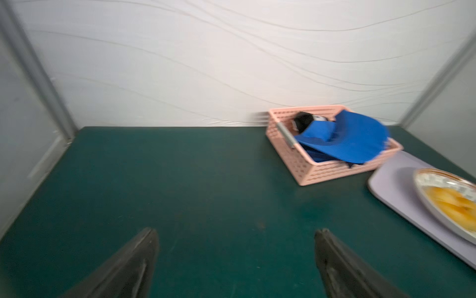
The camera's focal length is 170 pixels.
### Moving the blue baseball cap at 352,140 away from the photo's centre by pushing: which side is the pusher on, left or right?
left

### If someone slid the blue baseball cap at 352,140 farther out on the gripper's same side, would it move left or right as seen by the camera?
right

